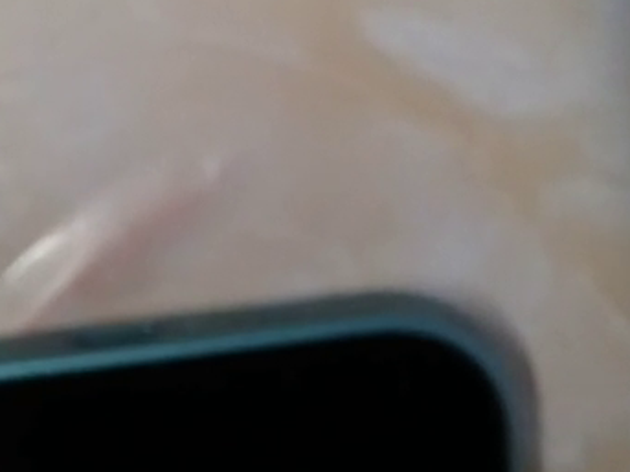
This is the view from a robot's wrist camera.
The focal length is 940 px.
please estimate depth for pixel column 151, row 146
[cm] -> 8.2 centimetres
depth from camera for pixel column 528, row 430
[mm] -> 93 millimetres
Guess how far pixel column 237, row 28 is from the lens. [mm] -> 80 millimetres
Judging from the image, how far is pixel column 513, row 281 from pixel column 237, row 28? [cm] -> 3.5 centimetres
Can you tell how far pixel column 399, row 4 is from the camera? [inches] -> 3.1 inches
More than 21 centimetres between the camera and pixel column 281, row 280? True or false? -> false
